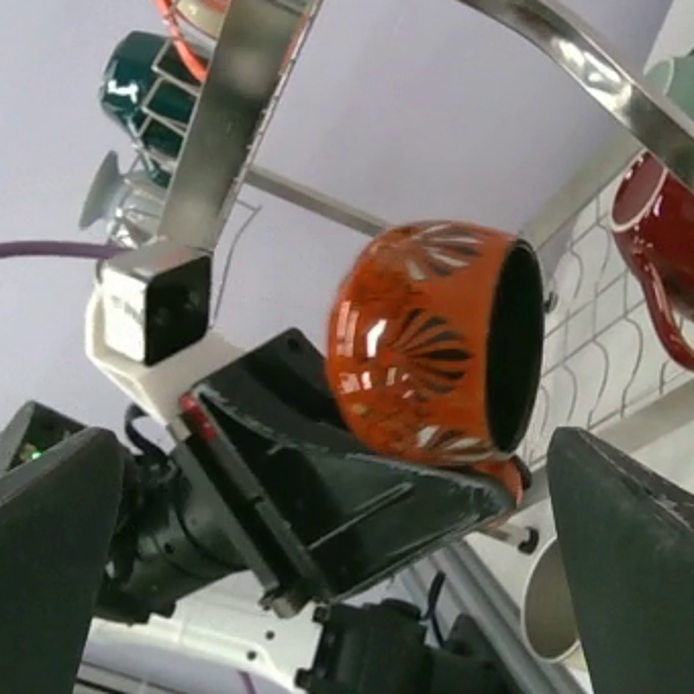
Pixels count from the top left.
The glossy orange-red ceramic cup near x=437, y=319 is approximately 7 cm in width.
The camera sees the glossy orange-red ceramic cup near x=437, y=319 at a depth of 24 cm.
